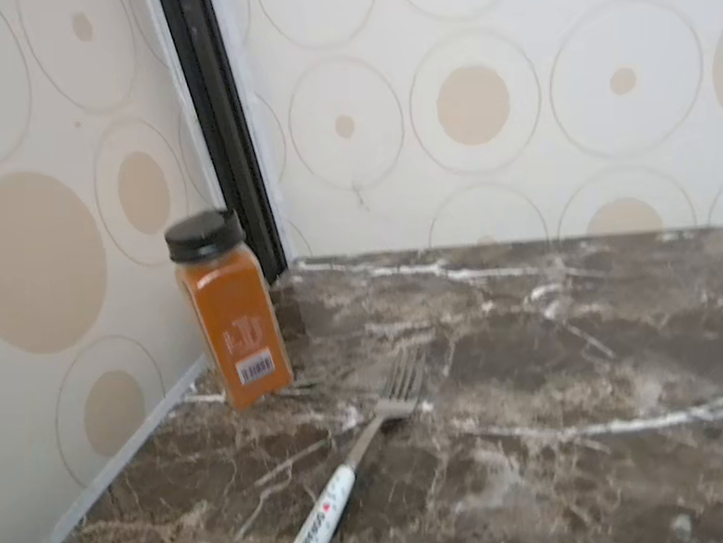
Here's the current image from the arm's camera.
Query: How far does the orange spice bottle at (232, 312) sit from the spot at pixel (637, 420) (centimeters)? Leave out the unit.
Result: 22.1
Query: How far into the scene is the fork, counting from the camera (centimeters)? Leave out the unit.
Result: 26.8
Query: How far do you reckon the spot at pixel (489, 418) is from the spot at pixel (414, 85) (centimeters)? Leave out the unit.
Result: 29.3
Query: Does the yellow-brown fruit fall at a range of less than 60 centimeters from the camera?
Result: no yellow-brown fruit in this image
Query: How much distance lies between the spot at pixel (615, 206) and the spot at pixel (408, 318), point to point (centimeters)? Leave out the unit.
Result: 20.6
